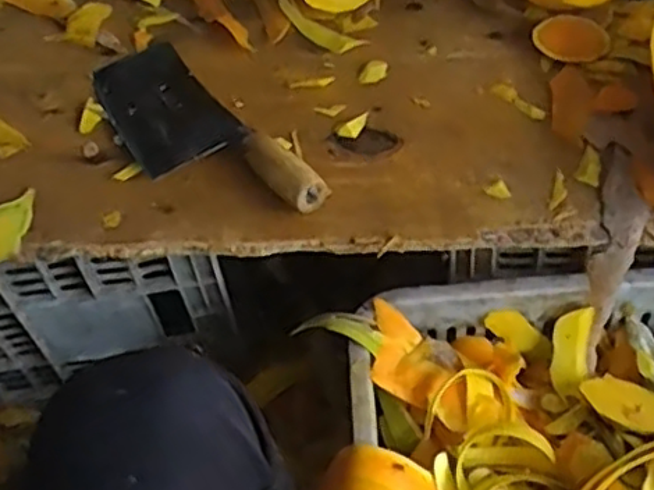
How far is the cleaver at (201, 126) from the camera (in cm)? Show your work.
Edges: (123, 56), (302, 213)
Actual size: about 18.1 cm
Size in the image = sqrt((302 - 123)^2 + (213 - 56)^2) = 238 px
Focal length: about 780 px
Distance = focal length * actual size / size in the image = 780 * 18.1 / 238 = 59.3 cm
